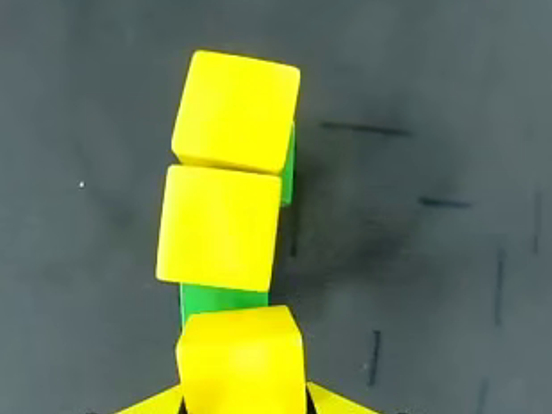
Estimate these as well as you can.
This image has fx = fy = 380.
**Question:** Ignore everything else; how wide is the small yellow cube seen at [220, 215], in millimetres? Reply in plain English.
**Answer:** Measured across, the small yellow cube seen at [220, 215] comes to 30 millimetres.

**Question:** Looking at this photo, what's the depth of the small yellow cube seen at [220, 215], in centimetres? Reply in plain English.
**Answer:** From the lens, the small yellow cube seen at [220, 215] is about 9.5 centimetres away.

